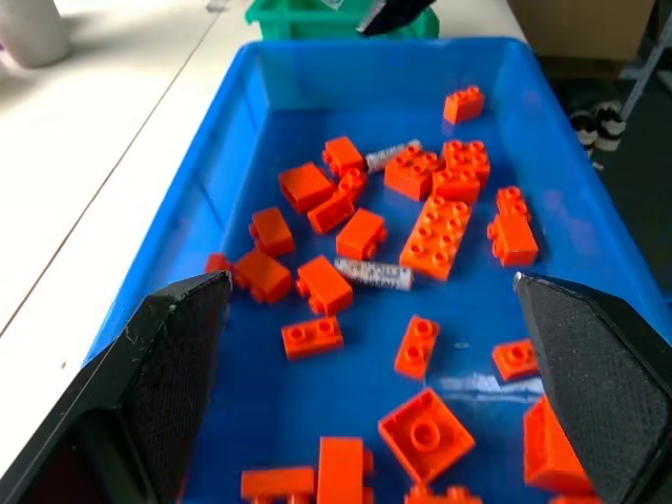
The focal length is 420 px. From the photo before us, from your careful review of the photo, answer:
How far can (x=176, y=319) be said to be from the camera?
0.234 ft

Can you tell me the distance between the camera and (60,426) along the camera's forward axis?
0.05 meters

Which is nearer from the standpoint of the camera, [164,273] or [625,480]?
[625,480]

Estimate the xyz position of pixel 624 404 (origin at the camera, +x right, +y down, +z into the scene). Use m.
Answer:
(0.044, 0.023, 0.063)

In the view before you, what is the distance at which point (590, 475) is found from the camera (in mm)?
70

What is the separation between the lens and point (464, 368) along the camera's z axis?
0.21 metres

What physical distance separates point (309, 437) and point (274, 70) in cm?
28.9

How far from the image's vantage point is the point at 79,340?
0.767 ft

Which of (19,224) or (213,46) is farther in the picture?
(213,46)

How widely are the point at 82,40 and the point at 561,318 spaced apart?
0.62 m

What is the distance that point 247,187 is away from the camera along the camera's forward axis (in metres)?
0.30

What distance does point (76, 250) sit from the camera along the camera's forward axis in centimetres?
27.8

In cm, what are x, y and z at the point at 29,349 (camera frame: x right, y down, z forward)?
(-17.3, 5.3, 23.1)

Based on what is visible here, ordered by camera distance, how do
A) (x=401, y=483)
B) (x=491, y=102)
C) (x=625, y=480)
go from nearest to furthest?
(x=625, y=480) < (x=401, y=483) < (x=491, y=102)

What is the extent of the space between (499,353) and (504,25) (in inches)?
17.06

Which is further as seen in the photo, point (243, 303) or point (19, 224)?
point (19, 224)

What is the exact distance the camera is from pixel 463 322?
0.22 metres

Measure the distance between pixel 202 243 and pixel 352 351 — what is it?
0.348 ft

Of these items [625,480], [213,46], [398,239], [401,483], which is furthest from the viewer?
[213,46]

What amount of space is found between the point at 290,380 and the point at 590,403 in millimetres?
157

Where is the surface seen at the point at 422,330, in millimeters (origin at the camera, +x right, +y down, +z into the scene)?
(44, 38, 212)

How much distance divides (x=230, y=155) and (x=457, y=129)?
183 mm

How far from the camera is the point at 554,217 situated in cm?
24.2
